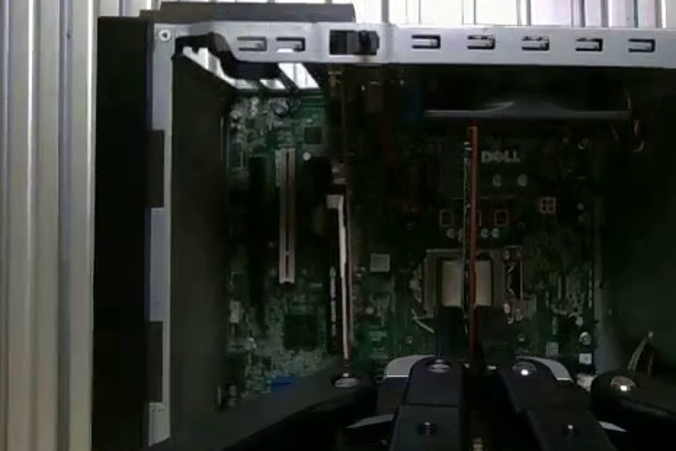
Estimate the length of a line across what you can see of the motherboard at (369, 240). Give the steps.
True size ~ 24.8 cm
Endpoints: (230, 245), (596, 234)
Size in pixels = sqrt((596 - 230)**2 + (245 - 234)**2) = 366 px
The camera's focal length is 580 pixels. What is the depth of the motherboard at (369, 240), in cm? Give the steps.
Depth = focal length * true size / size in pixels = 580 * 24.8 / 366 = 39.3 cm
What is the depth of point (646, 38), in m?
0.235
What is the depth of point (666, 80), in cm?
29.1
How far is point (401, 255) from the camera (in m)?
0.386
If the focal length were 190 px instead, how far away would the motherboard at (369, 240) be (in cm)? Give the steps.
Depth = focal length * true size / size in pixels = 190 * 24.8 / 366 = 12.9 cm
